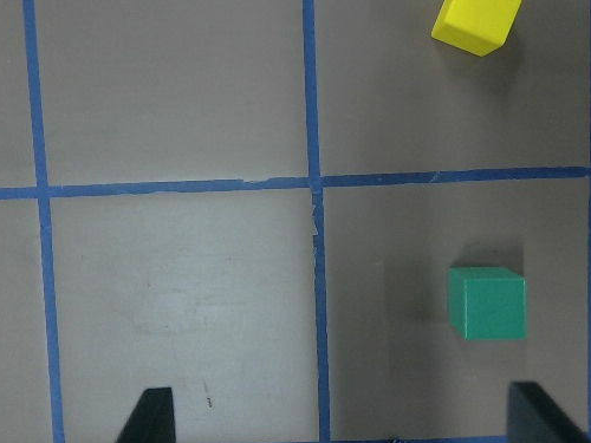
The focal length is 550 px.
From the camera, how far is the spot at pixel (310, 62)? 46.5 centimetres.
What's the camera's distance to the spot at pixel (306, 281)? 48.6 centimetres.
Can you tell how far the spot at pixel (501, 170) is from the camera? 47.4 centimetres.
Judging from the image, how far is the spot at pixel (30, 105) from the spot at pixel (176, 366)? 26.3 centimetres.
